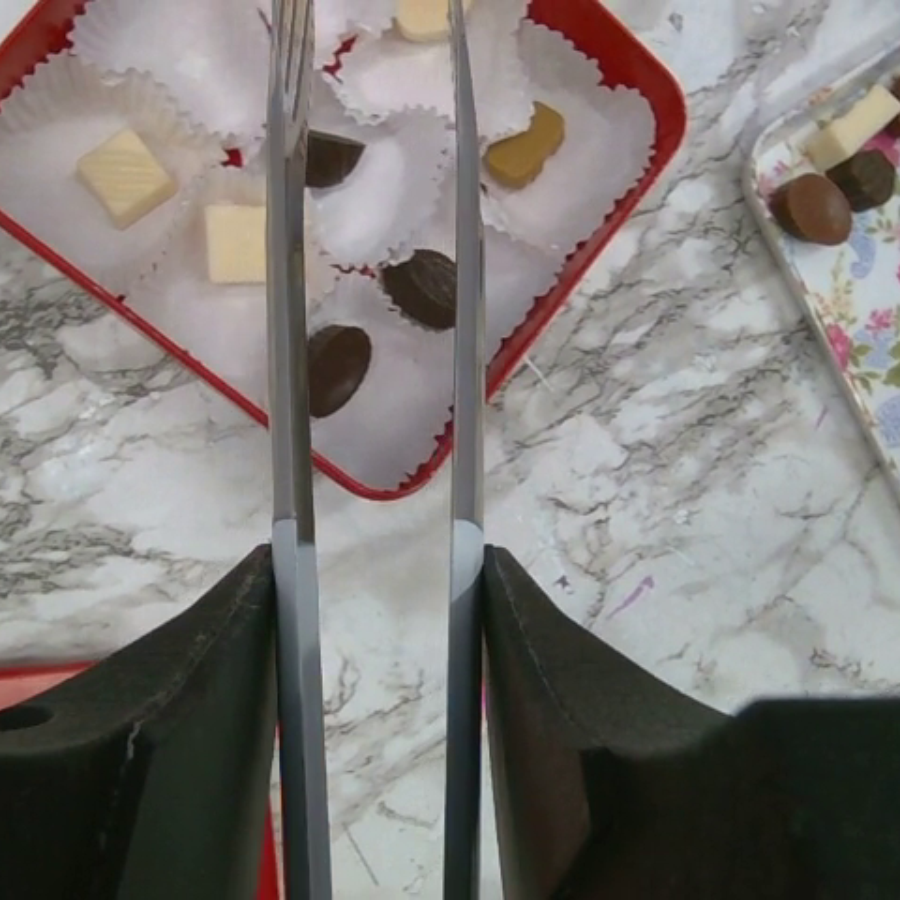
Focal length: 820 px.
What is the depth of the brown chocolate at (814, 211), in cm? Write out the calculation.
True size: about 2.8 cm
Opposite edges: (792, 235), (839, 187)
Apparent size = sqrt((839 - 792)^2 + (235 - 187)^2) = 67 px
Distance = focal length * true size / apparent size = 820 * 2.8 / 67 = 34.3 cm
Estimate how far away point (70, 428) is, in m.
0.298
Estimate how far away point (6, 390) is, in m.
0.293
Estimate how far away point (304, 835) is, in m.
0.114
